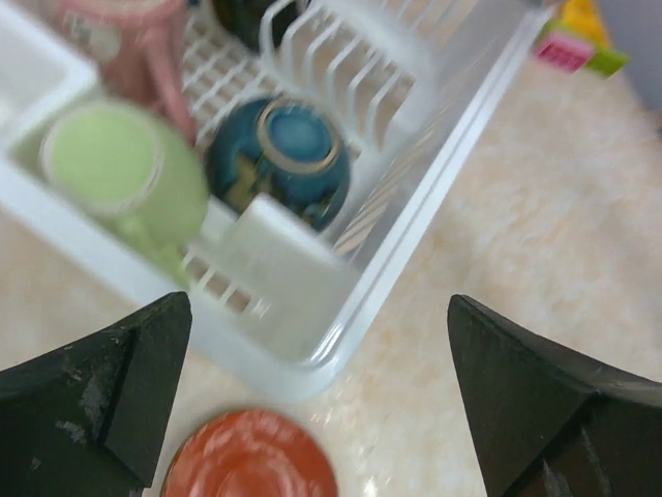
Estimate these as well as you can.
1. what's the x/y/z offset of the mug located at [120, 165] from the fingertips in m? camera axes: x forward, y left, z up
(0.065, 0.094, 0.059)
